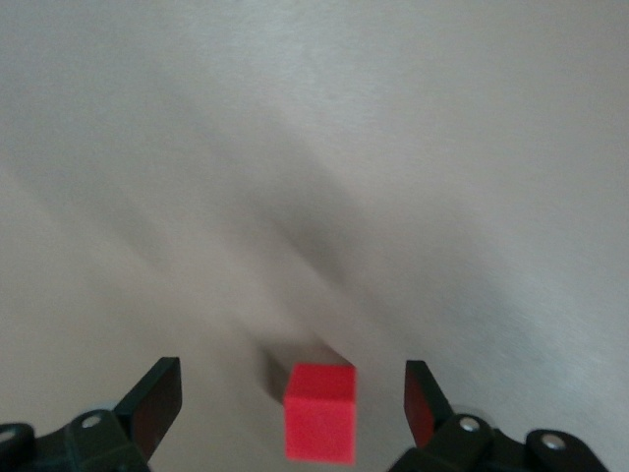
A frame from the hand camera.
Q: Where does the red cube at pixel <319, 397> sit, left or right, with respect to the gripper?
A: right
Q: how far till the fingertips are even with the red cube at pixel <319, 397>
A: 0.6 cm
